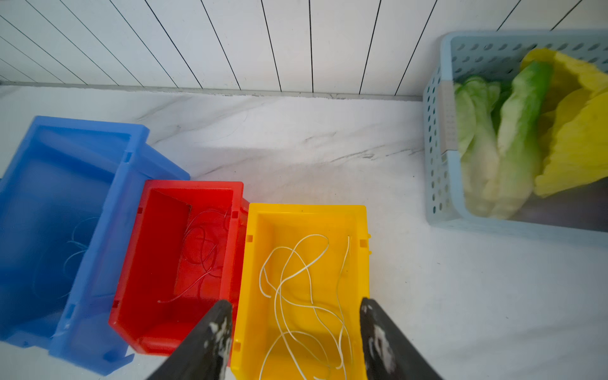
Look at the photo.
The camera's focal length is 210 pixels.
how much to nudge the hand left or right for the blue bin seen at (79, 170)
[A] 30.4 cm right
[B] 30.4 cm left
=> B
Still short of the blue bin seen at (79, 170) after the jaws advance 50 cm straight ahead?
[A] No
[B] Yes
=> A
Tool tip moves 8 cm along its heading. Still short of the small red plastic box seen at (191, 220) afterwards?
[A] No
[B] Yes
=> B
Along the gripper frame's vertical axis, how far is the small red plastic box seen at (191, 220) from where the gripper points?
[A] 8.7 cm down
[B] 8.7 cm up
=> A
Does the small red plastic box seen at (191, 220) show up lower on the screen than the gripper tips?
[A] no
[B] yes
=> A
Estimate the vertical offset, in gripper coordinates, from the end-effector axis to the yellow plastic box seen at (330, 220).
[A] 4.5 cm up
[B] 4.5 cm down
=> B
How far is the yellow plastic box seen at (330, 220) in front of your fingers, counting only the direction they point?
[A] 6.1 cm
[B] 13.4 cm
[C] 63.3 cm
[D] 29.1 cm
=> B
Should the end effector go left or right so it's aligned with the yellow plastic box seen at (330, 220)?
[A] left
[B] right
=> B
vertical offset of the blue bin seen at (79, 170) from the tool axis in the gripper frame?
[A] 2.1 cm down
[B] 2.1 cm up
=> A
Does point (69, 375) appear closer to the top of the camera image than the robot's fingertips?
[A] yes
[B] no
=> B
